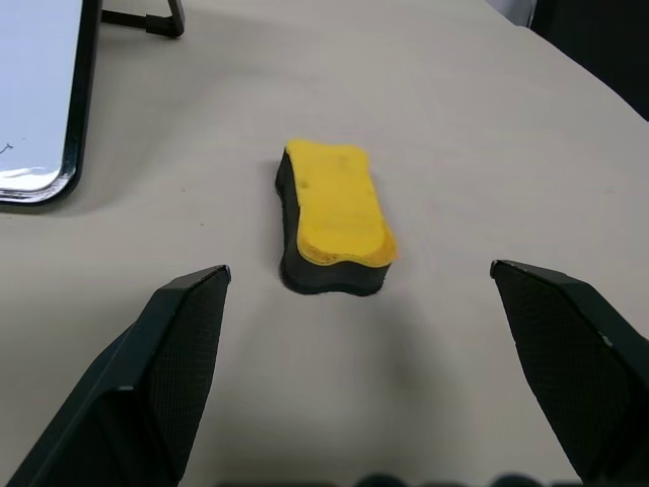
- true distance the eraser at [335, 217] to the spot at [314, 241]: 1.5 cm.
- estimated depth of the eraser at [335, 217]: 13.6 cm.
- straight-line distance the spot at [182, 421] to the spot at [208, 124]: 15.4 cm.
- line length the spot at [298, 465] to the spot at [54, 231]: 10.8 cm.
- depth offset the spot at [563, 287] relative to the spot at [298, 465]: -2.0 cm.
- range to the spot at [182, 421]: 7.0 cm.
